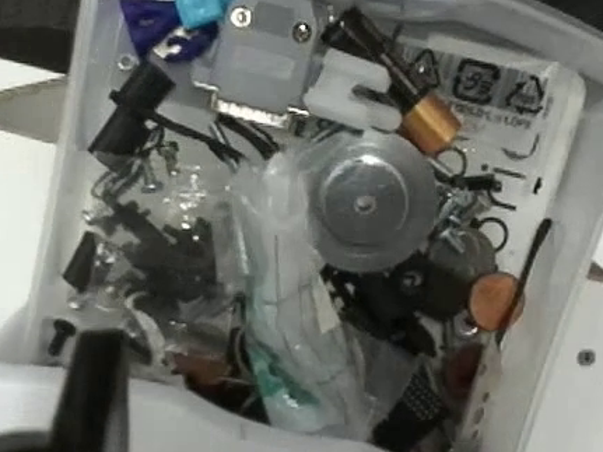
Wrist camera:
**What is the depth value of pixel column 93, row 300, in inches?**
Approx. 12.3 inches

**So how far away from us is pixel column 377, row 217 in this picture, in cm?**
Approx. 31.1 centimeters

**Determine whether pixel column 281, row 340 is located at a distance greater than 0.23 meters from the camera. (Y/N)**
Y

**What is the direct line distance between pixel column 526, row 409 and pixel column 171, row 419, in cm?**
Approx. 10.3 centimeters

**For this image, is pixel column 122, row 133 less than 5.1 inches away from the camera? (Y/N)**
N

